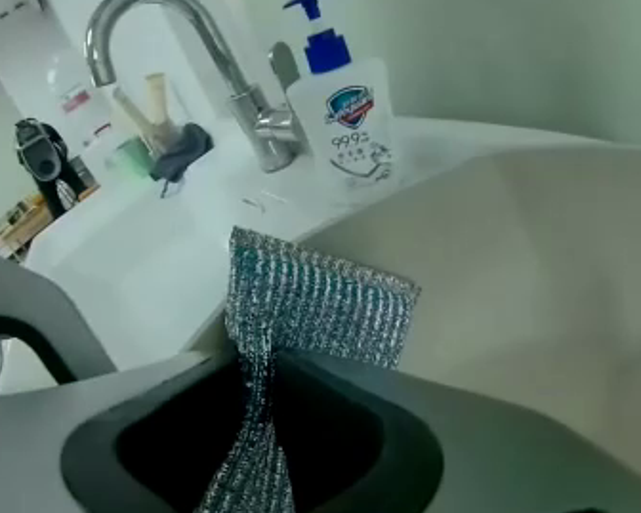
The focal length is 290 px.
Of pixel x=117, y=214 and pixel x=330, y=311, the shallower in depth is pixel x=330, y=311.
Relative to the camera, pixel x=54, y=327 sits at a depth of 87 millimeters.
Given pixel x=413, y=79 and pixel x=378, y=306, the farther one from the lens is pixel x=413, y=79.
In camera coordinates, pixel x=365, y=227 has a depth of 130 millimeters.
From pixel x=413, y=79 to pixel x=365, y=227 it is 319 millimeters.
